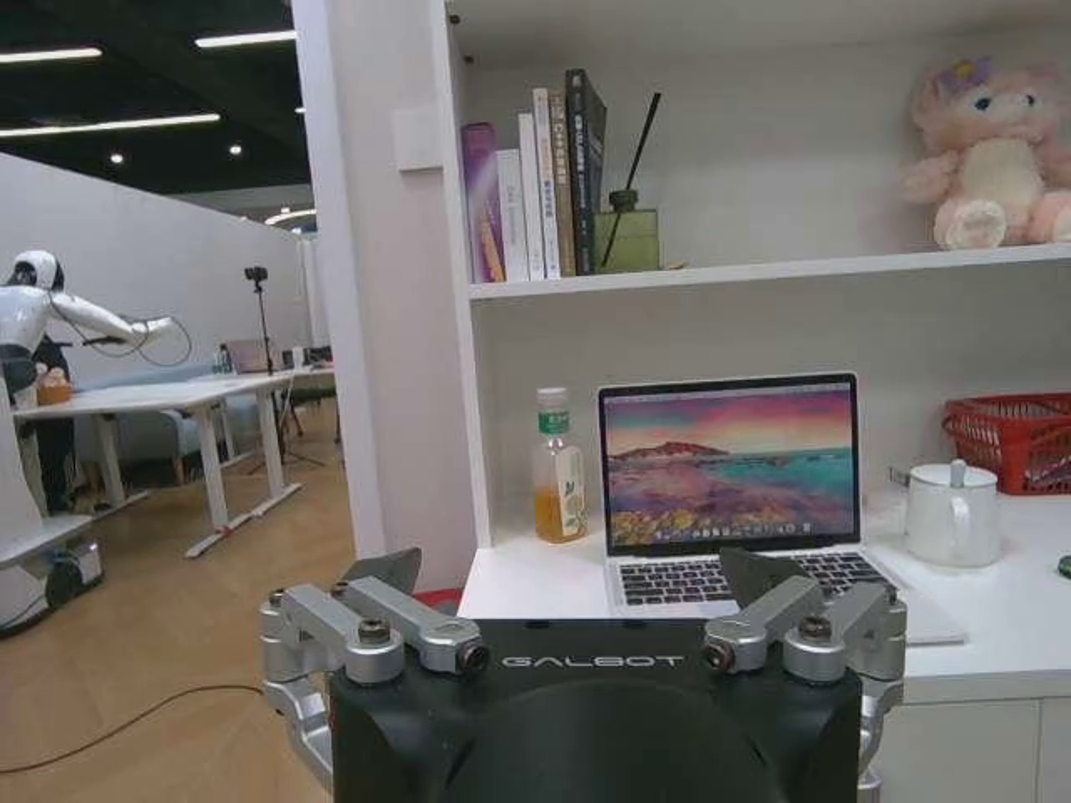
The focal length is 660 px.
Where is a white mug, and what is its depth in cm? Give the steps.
Position in the image: (953, 511)
Edge pixels: (953, 462), (953, 567)
Size in pixels = 567 - 462 = 105 px
Actual size ≈ 11.5 cm
Distance = focal length × actual size / size in pixels = 660 × 11.5 / 105 = 72.3 cm
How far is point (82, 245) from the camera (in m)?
4.251
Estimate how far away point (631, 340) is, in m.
1.065
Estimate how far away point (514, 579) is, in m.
0.778
